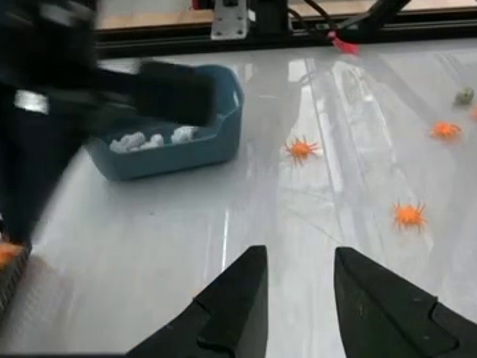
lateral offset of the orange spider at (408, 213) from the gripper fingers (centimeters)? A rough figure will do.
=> Right: 11 cm
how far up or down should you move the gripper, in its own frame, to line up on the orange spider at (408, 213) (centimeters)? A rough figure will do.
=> Down: 8 cm
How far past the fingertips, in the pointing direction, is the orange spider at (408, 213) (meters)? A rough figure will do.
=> 0.23 m
